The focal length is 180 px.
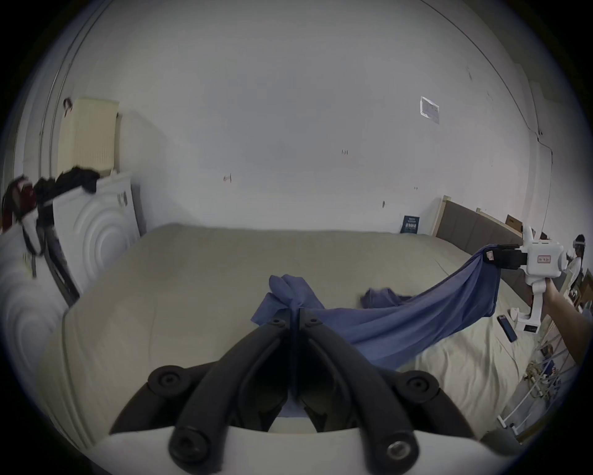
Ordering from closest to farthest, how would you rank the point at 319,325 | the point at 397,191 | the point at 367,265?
the point at 319,325 → the point at 367,265 → the point at 397,191

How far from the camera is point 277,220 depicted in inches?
39.72

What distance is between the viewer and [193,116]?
691 mm

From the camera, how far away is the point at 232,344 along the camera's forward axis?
315mm

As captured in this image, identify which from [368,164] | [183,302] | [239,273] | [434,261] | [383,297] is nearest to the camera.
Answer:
[183,302]

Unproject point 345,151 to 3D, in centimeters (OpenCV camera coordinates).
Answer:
(27.5, -49.1, 89.8)

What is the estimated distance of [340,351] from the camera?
6.6 centimetres

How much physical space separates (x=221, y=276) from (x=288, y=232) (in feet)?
1.543

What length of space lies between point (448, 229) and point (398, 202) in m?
0.487

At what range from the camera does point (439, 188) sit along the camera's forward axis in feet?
3.536

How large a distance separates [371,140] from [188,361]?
1239 mm

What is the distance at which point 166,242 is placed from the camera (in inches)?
25.74

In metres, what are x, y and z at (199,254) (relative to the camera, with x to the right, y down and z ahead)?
(-0.379, 0.064, 0.616)

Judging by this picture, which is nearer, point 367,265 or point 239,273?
point 239,273

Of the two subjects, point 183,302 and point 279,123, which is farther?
point 279,123

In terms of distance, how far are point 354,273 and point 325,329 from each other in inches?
22.55

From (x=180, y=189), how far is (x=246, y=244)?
555 mm

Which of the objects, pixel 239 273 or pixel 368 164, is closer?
pixel 239 273

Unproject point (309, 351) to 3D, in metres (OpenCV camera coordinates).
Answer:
(0.006, 0.058, 0.078)

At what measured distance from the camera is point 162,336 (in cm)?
28.2

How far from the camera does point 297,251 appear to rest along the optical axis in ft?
2.414

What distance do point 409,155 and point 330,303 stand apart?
3.642 feet

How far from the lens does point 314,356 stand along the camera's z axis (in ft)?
0.236
